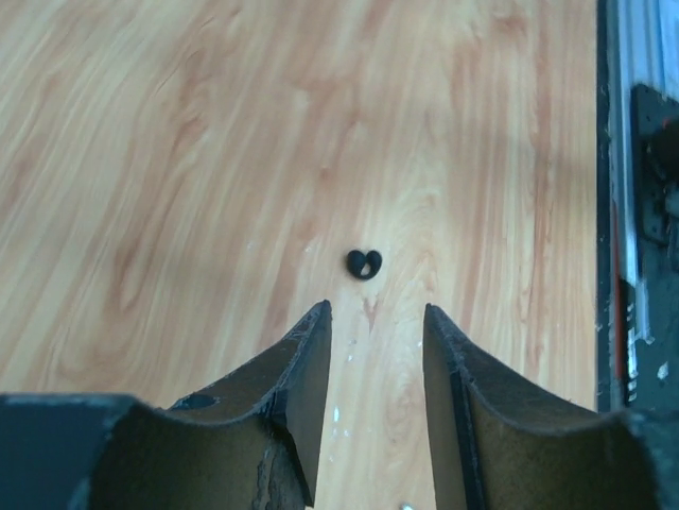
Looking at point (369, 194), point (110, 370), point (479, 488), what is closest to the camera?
point (479, 488)

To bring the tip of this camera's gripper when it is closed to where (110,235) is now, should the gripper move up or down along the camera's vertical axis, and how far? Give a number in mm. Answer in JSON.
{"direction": "up", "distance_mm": 31}

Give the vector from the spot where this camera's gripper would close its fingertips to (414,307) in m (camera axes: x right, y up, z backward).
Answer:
(0.044, -0.021, -0.192)

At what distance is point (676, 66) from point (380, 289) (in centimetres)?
51.0

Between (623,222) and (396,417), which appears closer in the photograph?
(396,417)

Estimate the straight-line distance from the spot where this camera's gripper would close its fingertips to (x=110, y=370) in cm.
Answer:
20.2

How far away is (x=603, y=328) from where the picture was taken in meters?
0.38

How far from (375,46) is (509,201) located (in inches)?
7.30

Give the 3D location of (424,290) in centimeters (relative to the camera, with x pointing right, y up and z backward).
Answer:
(6.6, -2.7, -34.8)

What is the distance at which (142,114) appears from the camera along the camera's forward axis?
33.7 cm

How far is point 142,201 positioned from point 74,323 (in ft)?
0.28

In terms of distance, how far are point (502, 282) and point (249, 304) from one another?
0.20m

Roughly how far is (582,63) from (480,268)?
299 millimetres

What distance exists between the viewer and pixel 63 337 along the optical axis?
0.918 ft

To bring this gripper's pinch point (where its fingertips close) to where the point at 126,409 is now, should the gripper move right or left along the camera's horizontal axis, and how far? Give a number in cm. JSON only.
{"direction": "left", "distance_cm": 2.9}

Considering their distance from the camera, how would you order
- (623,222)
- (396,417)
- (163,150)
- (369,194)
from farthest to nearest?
(623,222) > (369,194) > (163,150) > (396,417)

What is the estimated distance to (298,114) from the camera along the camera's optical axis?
370 mm

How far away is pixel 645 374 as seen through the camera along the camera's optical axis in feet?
1.23

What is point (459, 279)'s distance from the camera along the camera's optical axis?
359 mm

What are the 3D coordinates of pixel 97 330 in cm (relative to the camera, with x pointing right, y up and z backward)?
(-14.3, -4.5, -28.5)

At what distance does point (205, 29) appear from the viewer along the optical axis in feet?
1.23

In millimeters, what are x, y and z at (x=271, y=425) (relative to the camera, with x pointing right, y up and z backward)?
(-10, -25, -68)

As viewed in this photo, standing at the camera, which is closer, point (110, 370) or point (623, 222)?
point (110, 370)

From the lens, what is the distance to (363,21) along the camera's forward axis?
42.0 centimetres

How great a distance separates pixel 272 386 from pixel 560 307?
35.4cm

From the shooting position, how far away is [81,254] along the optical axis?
0.974 feet

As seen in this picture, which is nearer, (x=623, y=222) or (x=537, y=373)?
(x=537, y=373)
